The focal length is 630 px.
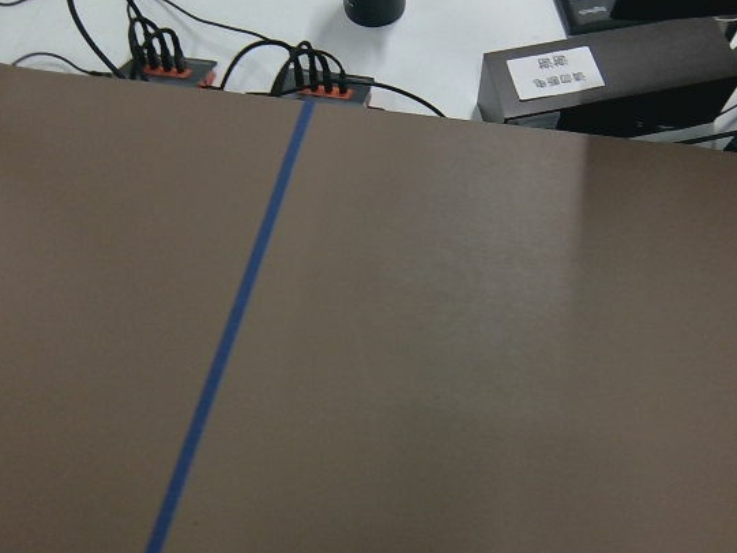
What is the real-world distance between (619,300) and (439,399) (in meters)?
0.149

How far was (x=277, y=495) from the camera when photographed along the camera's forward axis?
404 mm

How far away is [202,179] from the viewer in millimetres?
512

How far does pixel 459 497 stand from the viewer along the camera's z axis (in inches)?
15.54

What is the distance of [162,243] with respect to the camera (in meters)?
0.490

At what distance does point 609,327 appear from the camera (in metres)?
0.434

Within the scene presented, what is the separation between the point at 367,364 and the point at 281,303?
79 millimetres

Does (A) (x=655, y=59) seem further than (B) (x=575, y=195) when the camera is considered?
Yes

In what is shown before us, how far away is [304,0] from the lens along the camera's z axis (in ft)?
2.420

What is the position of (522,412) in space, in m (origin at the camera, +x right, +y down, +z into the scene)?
(0.103, 0.091, 0.415)

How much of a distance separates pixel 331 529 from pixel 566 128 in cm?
40.8

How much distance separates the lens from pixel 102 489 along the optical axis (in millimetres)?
414

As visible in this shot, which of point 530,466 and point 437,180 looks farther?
point 437,180

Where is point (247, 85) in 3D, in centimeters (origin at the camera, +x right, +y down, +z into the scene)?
(-12.9, -20.5, 68.2)

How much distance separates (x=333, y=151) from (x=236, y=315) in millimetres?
156

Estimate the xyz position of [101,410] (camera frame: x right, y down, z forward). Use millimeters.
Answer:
(-183, 92, 437)

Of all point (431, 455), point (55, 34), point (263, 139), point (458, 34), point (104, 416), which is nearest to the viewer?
point (431, 455)

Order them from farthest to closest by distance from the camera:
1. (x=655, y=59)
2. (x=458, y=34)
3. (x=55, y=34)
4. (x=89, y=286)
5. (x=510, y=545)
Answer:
(x=55, y=34) → (x=458, y=34) → (x=655, y=59) → (x=89, y=286) → (x=510, y=545)

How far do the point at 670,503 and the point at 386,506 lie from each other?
0.586ft

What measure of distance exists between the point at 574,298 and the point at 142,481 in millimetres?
319

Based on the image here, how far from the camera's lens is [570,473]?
39.6cm

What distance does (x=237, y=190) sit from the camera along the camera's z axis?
1.659 ft

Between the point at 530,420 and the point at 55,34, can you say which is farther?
the point at 55,34
